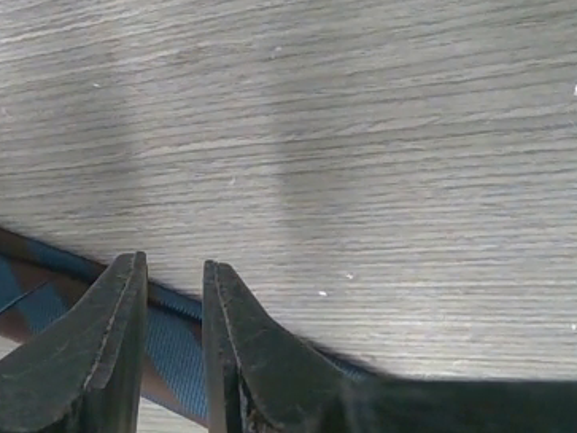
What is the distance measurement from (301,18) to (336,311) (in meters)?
0.10

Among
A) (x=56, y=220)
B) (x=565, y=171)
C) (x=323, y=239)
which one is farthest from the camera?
(x=56, y=220)

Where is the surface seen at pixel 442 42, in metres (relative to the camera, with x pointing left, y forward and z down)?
(-0.047, 0.224, -0.055)

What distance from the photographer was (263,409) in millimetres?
71

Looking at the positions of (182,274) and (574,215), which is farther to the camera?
(182,274)

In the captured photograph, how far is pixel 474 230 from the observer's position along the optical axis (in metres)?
0.23

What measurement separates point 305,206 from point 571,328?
0.09 m

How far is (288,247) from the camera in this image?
0.822 feet

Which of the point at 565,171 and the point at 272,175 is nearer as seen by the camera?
the point at 565,171

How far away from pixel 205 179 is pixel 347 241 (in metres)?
0.06

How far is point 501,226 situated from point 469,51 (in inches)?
2.20

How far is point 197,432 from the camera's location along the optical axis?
275 millimetres

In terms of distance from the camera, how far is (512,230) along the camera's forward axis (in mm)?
229

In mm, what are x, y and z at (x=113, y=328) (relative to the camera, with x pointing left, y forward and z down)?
(26, 101, 17)

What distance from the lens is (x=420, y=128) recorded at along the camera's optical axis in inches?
9.08

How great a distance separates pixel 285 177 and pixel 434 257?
0.06 metres

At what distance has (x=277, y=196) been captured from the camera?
24.8 centimetres

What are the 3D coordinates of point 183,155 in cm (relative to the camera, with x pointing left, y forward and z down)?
(4.0, 25.5, -2.3)

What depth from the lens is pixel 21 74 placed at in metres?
0.27

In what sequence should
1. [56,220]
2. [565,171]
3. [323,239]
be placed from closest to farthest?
[565,171]
[323,239]
[56,220]

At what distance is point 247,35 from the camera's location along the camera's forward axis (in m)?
0.24

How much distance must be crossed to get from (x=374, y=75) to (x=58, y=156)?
129 mm

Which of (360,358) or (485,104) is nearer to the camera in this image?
(485,104)
